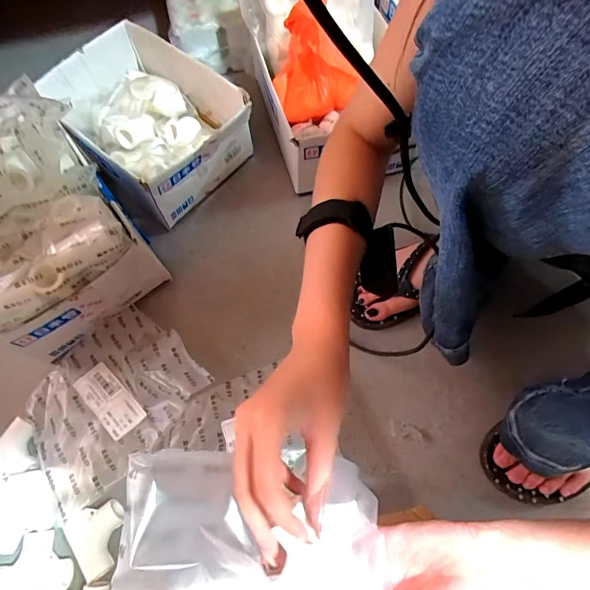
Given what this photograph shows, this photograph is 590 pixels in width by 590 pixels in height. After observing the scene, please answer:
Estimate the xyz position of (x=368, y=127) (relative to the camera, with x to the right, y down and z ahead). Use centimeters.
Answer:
(6.6, -15.0, 35.4)

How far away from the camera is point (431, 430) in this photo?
48.9cm

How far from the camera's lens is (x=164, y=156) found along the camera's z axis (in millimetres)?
578

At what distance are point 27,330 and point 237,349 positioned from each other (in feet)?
0.809

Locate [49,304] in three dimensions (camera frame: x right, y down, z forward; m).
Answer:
(-0.268, 0.010, 0.429)

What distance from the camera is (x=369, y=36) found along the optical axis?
616 millimetres

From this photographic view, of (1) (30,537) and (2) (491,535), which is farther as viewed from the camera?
(1) (30,537)

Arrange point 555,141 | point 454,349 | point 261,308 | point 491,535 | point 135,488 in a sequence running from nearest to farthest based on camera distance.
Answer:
point 555,141, point 135,488, point 491,535, point 454,349, point 261,308

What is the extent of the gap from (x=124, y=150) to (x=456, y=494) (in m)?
0.653

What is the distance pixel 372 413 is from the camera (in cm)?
49.3

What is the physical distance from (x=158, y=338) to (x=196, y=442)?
0.448ft

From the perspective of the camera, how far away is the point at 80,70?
2.048 ft

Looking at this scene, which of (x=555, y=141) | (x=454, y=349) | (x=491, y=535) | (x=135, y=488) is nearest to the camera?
(x=555, y=141)

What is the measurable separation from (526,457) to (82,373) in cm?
51.5

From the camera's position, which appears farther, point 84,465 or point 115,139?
point 115,139

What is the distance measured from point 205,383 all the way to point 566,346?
18.18 inches

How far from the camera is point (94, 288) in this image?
1.517 ft

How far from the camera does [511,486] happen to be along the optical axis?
1.456ft

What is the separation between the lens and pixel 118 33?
2.071 ft

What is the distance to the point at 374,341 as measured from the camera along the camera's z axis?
0.541m

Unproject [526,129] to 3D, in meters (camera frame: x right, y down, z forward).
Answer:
(0.086, -0.062, 0.147)

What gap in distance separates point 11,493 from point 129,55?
2.182ft

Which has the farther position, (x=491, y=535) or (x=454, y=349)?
(x=454, y=349)
